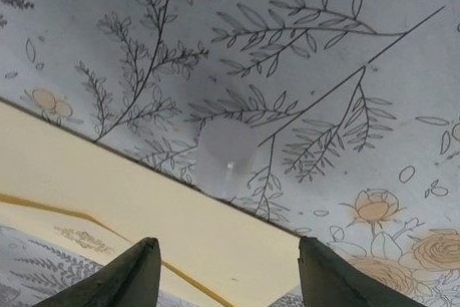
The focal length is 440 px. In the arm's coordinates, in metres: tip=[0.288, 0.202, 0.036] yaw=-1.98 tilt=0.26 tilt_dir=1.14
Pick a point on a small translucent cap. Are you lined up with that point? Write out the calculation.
Small translucent cap: at (223, 157)
Going straight down, the gripper lands at: (252, 176)
Offset right in the image: about -0.011 m
Offset up in the image: about 0.010 m
Image right, in the arm's axes = (cos(yaw), sin(yaw)) = (cos(-1.98), sin(-1.98)) = (-0.398, -0.917)
Image up, in the arm's axes = (-sin(yaw), cos(yaw)) = (0.917, -0.398)
Move = offset right * image right + offset up * image up = -0.011 * (-0.398, -0.917) + 0.010 * (0.917, -0.398) = (0.014, 0.006) m
New position = tip + move = (0.288, 0.202) + (0.014, 0.006) = (0.302, 0.208) m
Length of the move = sqrt(0.014^2 + 0.006^2) = 0.015 m
Lined up (within 0.02 m)? 0.015 < 0.02, so yes
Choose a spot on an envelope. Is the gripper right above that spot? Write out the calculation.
Envelope: at (53, 180)
Going straight down, the gripper lands at: (252, 176)
Offset right in the image: about -0.094 m
Offset up in the image: about -0.024 m
Image right, in the arm's axes = (cos(yaw), sin(yaw)) = (cos(-1.98), sin(-1.98)) = (-0.398, -0.917)
Image up, in the arm's axes = (-sin(yaw), cos(yaw)) = (0.917, -0.398)
Move = offset right * image right + offset up * image up = -0.094 * (-0.398, -0.917) + (-0.024) * (0.917, -0.398) = (0.015, 0.096) m
New position = tip + move = (0.288, 0.202) + (0.015, 0.096) = (0.303, 0.298) m
Length of the move = sqrt(0.015^2 + 0.096^2) = 0.097 m
Lined up (within 0.02 m)? 0.097 >= 0.02, so no
